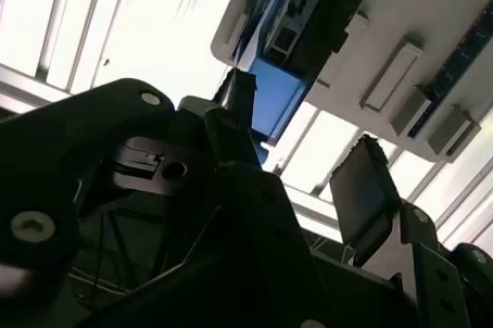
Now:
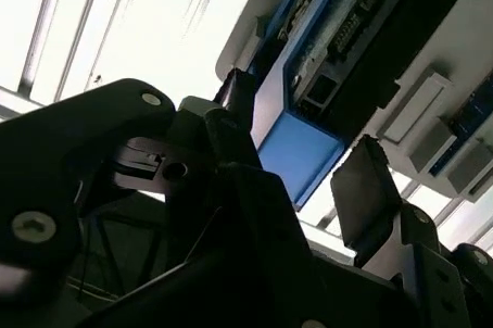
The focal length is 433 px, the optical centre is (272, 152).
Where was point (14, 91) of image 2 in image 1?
[32, 76]
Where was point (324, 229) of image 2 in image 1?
[316, 196]
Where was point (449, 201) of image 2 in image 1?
[431, 166]
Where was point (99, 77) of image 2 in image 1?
[107, 61]
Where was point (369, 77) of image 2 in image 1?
[323, 27]
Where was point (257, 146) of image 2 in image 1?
hidden
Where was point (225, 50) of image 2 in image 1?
[219, 30]
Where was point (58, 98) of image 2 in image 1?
[71, 81]
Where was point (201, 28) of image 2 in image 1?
[196, 12]
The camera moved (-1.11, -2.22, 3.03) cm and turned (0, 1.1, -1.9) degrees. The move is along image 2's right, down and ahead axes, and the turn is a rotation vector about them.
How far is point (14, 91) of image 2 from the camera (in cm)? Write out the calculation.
Match in image 1: (32, 76)
Lens distortion: small
With the camera's turn undone = (32, 76) rotated by (0, -1.1, 1.9) degrees = (24, 67)
Parallax in y = 67 - 91 = -24 px
Pixels from centre = 67 - 152 = -85 px
Depth = (focal length * move down - pixels from centre * move ahead) / parallax = (433 * (-2.22) - (-85) * 3.03) / (-24) = (-961.26 - (-257.55)) / (-24) = -703.71 / (-24) = 29.3 cm
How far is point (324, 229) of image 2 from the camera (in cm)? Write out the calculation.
Match in image 1: (316, 196)
Lens distortion: small
With the camera's turn undone = (316, 196) rotated by (0, -1.1, 1.9) degrees = (306, 197)
Parallax in y = 197 - 229 = -32 px
Pixels from centre = 197 - 152 = 45 px
Depth = (focal length * move down - pixels from centre * move ahead) / parallax = (433 * (-2.22) - 45 * 3.03) / (-32) = (-961.26 - 136.35) / (-32) = -1097.61 / (-32) = 34.3 cm
